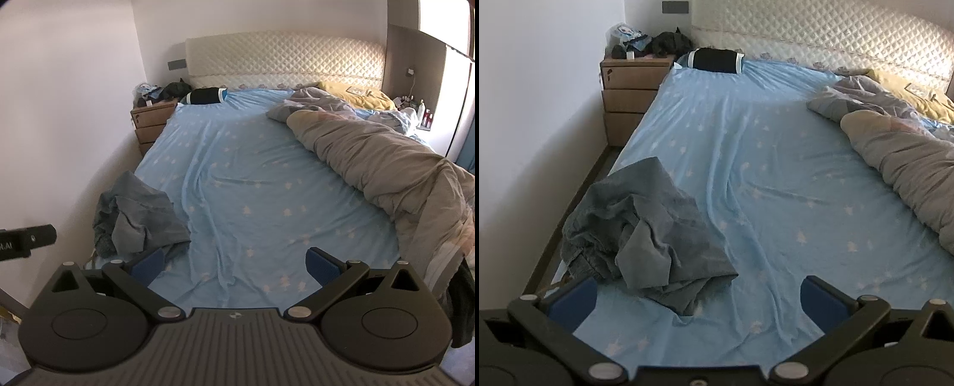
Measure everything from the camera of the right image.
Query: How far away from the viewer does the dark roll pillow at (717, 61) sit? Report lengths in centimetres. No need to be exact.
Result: 146 centimetres, roughly.
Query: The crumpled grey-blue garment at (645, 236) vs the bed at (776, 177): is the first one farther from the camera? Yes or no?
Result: no
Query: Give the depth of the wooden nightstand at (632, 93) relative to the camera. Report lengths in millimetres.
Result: 1556 millimetres.
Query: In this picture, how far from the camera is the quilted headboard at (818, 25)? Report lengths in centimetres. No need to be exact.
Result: About 147 centimetres from the camera.
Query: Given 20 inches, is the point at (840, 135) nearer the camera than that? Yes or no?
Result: no
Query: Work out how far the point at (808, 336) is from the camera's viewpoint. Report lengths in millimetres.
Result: Approximately 504 millimetres.
